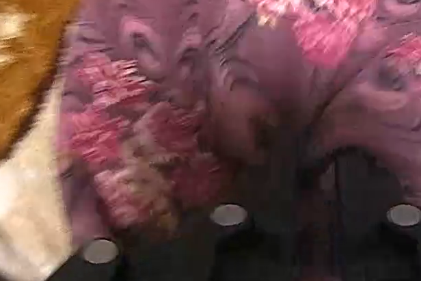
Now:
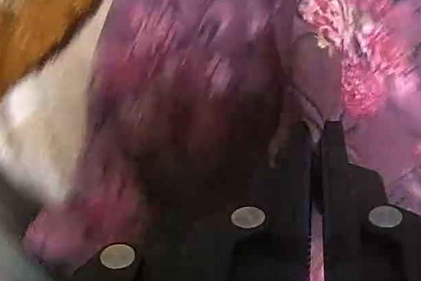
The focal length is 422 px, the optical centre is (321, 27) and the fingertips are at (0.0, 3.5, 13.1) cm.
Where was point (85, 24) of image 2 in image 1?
[50, 87]
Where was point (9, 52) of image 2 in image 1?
out of view
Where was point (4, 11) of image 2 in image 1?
out of view
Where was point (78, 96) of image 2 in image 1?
[53, 165]
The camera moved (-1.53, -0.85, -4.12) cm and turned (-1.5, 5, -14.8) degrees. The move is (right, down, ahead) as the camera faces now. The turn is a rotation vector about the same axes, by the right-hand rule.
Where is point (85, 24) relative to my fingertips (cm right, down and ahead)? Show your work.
Same point in image 1: (50, 87)
Lens distortion: too large to triangulate
Estimated depth ≈ 18.1 cm
Right of the camera ≈ -11.4 cm
Down from the camera ≈ -0.1 cm
Offset = (right, down, depth) − fingertips = (-11.4, -0.1, 18.1) − (0.0, 3.5, 13.1) = (-11.4, -3.6, 5.0) cm
Would the fingertips close on that exact spot? no
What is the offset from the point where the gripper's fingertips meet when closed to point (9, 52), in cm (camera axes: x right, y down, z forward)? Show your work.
Same point in image 1: out of view, so can't triangulate
Estimated depth ≈ 15.6 cm
Right of the camera ≈ -14.5 cm
Down from the camera ≈ 1.2 cm
Offset = (right, down, depth) − fingertips = (-14.5, 1.2, 15.6) − (0.0, 3.5, 13.1) = (-14.5, -2.3, 2.5) cm
Would the fingertips close on that exact spot? no
